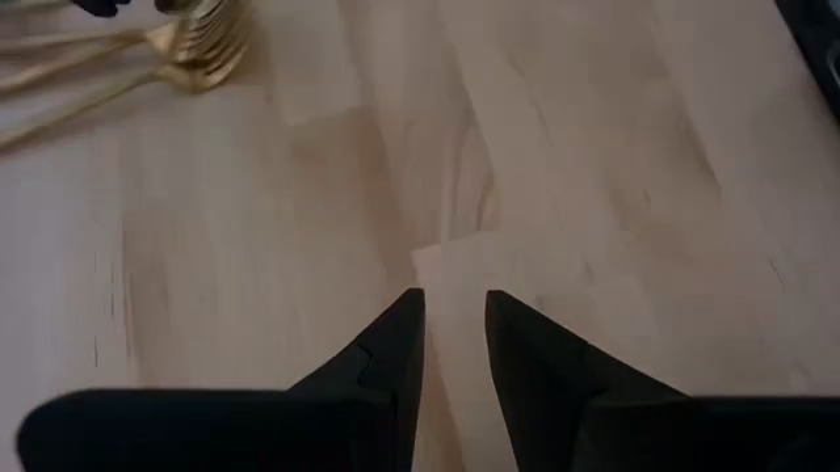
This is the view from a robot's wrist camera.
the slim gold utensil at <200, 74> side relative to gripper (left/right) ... left
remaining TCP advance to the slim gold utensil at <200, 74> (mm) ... 145
